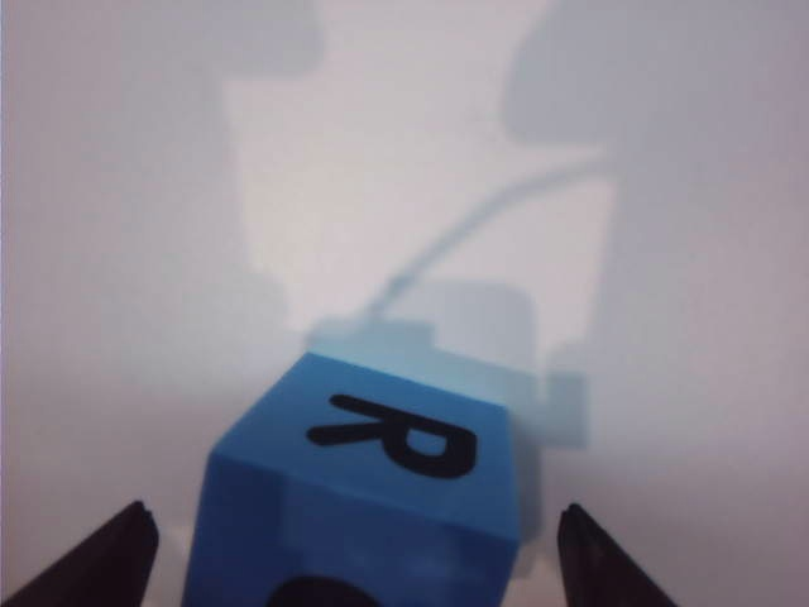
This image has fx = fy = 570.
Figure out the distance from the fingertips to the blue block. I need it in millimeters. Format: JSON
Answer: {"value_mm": 9}
